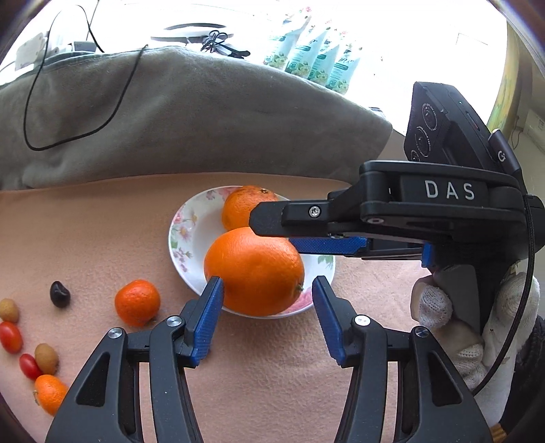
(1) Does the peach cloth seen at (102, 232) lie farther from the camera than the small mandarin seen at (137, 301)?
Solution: yes
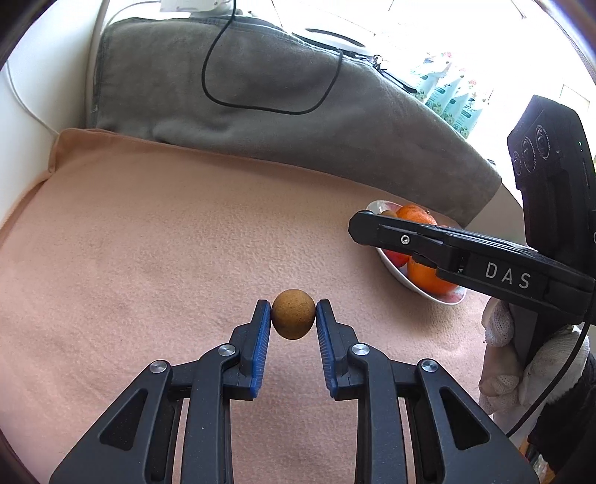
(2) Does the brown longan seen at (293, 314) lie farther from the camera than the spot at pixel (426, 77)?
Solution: no
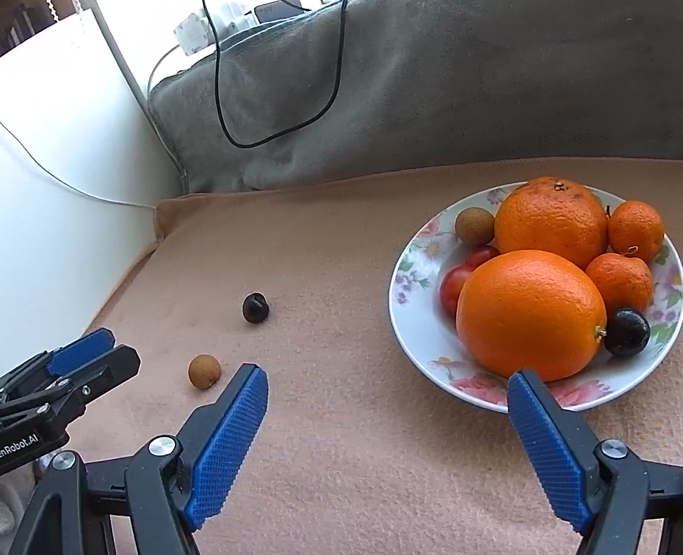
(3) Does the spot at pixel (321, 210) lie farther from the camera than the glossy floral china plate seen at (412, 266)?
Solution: yes
